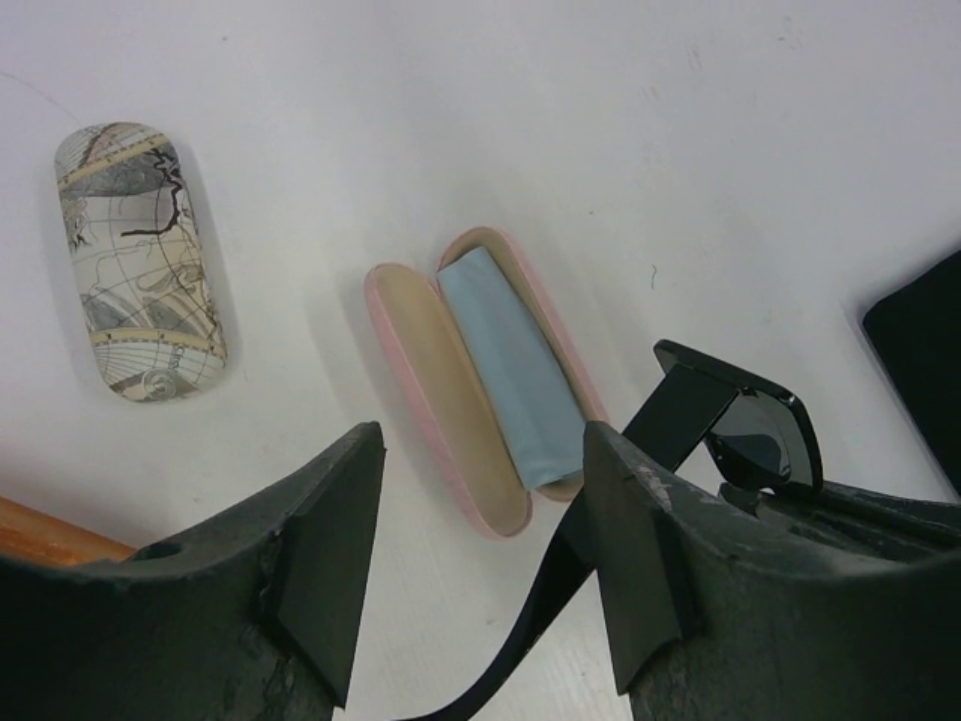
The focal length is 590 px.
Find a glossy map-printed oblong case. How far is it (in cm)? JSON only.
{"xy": [155, 331], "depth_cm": 29.1}
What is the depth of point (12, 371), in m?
0.308
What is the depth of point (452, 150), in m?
0.380
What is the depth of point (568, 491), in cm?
32.5
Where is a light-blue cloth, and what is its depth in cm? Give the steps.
Location: (538, 413)
Opposite edges: (470, 251), (564, 478)
Apparent size = √((564 − 470)² + (478 − 251)²) = 246 px
True size ≈ 13.7 cm
Distance from the camera = focal length × true size ÷ apparent size = 590 × 13.7 ÷ 246 = 32.9 cm
